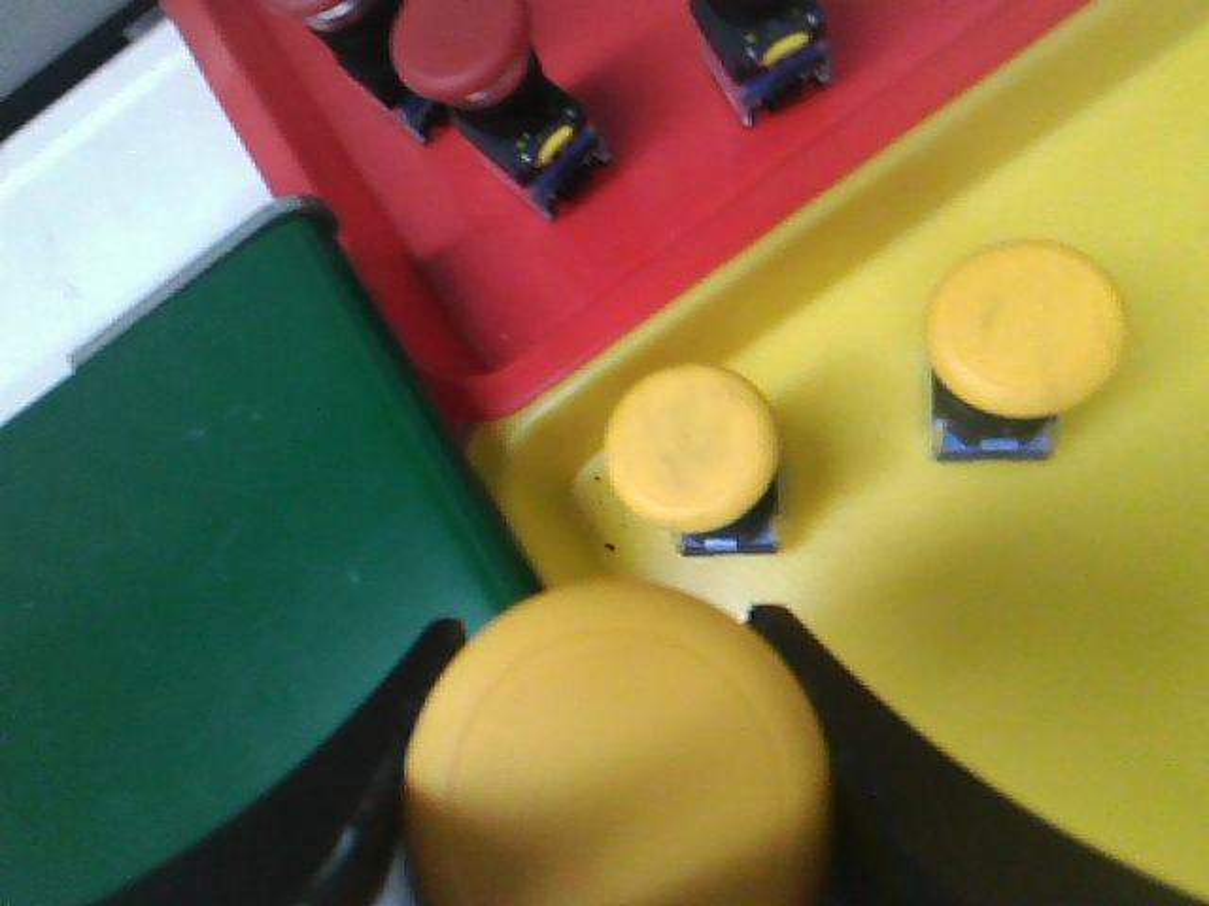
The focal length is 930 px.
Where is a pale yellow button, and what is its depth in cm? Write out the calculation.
Pixel: (690, 435)
Endpoints: (605, 448), (777, 448)
Apparent span = 777 - 605 = 172 px
Actual span: about 3.7 cm
Distance from the camera = focal length * actual span / apparent span = 930 * 3.7 / 172 = 20.0 cm
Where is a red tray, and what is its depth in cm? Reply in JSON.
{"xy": [501, 297], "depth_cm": 30.4}
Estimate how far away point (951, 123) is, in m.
0.255
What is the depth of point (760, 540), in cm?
24.8
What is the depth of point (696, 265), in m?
0.259
